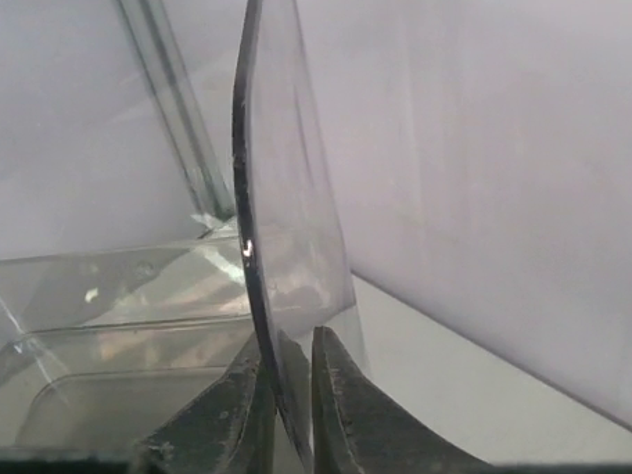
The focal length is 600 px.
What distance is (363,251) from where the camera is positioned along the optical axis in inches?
19.93

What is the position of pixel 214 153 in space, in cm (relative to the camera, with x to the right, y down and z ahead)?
(-10.2, -8.3, 60.0)

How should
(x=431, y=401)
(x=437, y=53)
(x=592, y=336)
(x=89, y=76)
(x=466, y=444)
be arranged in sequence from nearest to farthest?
(x=437, y=53) → (x=592, y=336) → (x=466, y=444) → (x=431, y=401) → (x=89, y=76)

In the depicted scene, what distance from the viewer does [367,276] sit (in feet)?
1.718

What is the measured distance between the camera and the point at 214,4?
46.6 cm

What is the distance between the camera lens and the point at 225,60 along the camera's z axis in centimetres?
50.2

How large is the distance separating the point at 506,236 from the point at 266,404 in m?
0.292

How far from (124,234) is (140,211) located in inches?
1.16

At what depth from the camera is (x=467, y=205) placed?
0.375 meters

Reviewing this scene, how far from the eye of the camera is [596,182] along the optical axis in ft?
0.971

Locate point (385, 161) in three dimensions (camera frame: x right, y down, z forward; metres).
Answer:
(0.047, -0.051, 0.410)

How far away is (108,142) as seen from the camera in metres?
0.560

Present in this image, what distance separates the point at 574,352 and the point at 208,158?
0.387 metres

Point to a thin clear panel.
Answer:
(269, 173)

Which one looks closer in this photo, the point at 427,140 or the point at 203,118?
the point at 427,140

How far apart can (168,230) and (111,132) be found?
0.423 ft

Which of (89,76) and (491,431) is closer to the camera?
(491,431)

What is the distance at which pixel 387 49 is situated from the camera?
1.149ft
